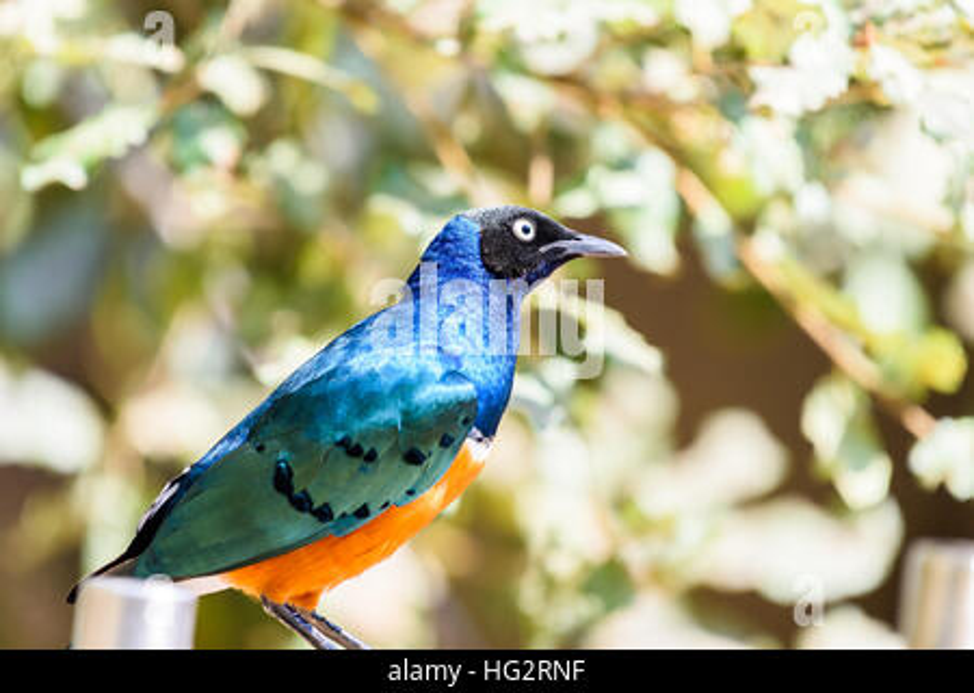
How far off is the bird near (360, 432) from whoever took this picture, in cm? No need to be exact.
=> Somewhere near 58 centimetres.
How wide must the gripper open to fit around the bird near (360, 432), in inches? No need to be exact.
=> Looks like 2 inches.
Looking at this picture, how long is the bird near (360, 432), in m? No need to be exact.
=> I make the bird near (360, 432) about 0.17 metres.
